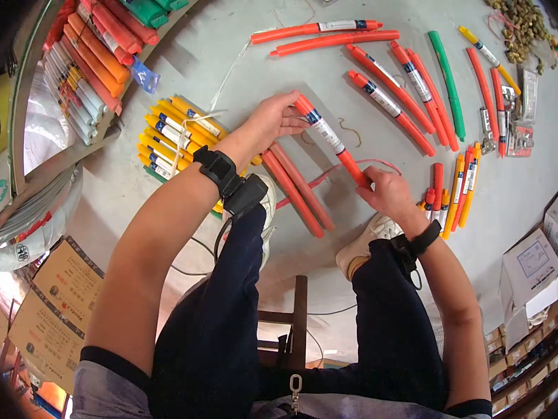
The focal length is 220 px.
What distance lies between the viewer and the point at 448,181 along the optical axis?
0.39 meters

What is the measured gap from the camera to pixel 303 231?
52.5cm

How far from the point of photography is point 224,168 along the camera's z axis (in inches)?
9.57

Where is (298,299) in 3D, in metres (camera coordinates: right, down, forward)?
(0.052, 0.241, 0.542)

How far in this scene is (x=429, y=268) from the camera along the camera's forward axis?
0.26 meters

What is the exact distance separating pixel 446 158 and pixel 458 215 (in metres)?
0.17

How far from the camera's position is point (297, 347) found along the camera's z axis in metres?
0.43

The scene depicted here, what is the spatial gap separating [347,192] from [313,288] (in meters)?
0.33

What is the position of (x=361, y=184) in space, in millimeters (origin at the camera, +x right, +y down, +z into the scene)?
(150, -47, 371)

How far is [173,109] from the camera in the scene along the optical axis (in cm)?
35.3

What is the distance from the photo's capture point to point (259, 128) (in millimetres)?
267

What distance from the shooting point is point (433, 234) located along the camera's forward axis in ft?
0.89

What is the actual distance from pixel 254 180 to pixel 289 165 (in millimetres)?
149

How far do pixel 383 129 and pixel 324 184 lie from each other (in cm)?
16.8

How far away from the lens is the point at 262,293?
2.240 feet

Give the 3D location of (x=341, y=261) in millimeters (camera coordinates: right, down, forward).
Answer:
(155, 130, 506)

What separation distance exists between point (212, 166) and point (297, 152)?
220 mm
